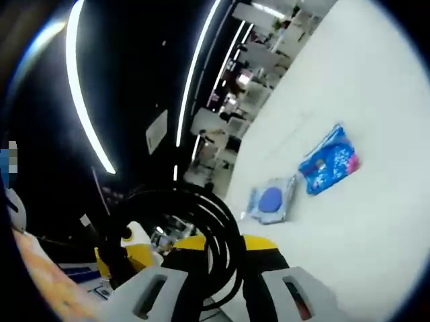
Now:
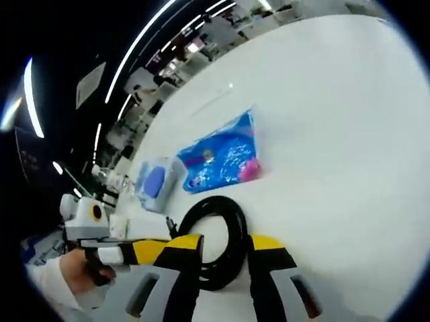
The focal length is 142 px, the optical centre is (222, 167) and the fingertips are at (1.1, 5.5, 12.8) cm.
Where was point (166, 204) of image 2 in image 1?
[289, 213]
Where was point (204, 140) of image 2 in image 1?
[315, 153]
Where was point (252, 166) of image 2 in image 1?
[355, 161]
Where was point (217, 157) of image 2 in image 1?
[327, 163]
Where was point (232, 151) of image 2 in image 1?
[337, 156]
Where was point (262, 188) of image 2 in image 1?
[363, 173]
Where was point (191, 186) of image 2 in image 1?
[313, 190]
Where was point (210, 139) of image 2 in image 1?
[320, 151]
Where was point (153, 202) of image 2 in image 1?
[274, 215]
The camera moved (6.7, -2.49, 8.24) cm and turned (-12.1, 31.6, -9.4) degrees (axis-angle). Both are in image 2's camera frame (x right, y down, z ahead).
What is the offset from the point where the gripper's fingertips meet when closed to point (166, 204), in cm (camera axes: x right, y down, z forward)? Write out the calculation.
In image 1: (289, 213)
Lens distortion: too large to triangulate
Estimated depth ≈ 24.3 cm
Right of the camera ≈ -10.2 cm
Down from the camera ≈ 6.8 cm
Offset = (right, down, depth) - fingertips = (-10.2, 6.8, 24.3) - (1.1, 5.5, 12.8) = (-11.3, 1.3, 11.5) cm
If I closed now, would that point be between the fingertips? no
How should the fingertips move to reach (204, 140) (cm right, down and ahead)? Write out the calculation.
In image 1: (315, 153)
Lens distortion: too large to triangulate
Estimated depth ≈ 20.0 cm
Right of the camera = (x - centre x) × depth / focal length = (204 - 222) × 20.0 / 142 = -2.5 cm
Down from the camera = (y - centre y) × depth / focal length = (140 - 167) × 20.0 / 142 = -3.8 cm
Offset = (right, down, depth) - fingertips = (-2.5, -3.8, 20.0) - (1.1, 5.5, 12.8) = (-3.6, -9.3, 7.2) cm
If I closed now, would that point be between the fingertips? no
